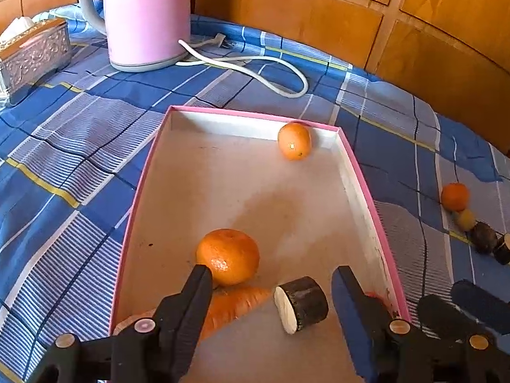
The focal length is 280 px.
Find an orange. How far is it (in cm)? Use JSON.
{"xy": [228, 253], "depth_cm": 16.8}
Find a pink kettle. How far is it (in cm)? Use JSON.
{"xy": [144, 25], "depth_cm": 32.3}
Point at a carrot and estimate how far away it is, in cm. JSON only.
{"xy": [231, 304], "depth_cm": 16.0}
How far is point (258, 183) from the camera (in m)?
0.256
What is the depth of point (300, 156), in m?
0.278
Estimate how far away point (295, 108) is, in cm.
36.0
